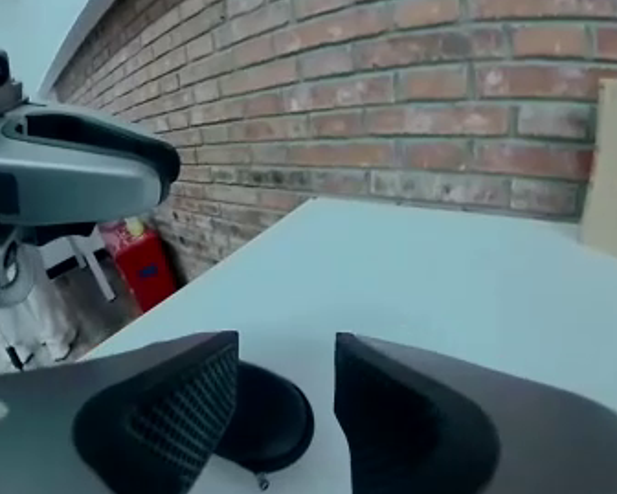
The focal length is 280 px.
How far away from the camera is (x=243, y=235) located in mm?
834

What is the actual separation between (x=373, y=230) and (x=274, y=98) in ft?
1.162

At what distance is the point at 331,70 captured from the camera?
44.7 cm

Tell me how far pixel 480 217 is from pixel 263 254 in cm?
36.5

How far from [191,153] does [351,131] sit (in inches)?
21.28

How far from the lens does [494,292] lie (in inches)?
11.44

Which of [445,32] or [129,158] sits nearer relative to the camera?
[129,158]

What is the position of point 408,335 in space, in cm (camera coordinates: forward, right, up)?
(26.9, 9.8, -8.8)

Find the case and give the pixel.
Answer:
[263,421]

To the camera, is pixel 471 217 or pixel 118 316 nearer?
pixel 471 217

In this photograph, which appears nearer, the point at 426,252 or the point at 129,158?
the point at 129,158

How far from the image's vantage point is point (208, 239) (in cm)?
96.7

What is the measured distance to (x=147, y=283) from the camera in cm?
116.4

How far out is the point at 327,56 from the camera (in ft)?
1.425

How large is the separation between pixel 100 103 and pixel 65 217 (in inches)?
57.62

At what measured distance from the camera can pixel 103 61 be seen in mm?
852

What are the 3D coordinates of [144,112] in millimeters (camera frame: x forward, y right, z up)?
(838, -604, 477)

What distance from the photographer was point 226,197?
2.588 feet
